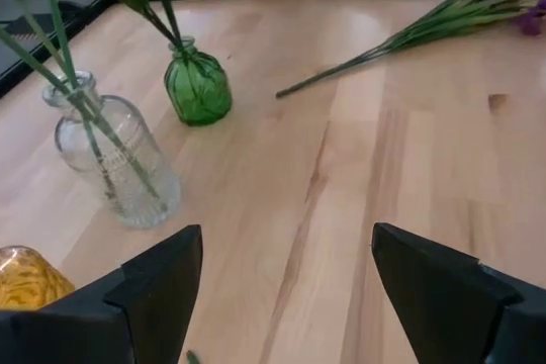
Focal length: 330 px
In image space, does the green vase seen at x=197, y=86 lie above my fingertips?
yes
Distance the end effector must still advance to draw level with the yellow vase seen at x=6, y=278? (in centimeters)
4.7
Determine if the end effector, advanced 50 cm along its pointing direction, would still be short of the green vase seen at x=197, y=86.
no
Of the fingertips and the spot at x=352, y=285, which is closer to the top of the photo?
the fingertips
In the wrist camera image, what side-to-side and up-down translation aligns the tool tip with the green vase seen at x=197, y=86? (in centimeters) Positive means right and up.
-6.9, 3.7
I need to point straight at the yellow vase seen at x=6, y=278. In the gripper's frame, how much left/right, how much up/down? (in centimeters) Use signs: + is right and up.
-14.2, -5.0
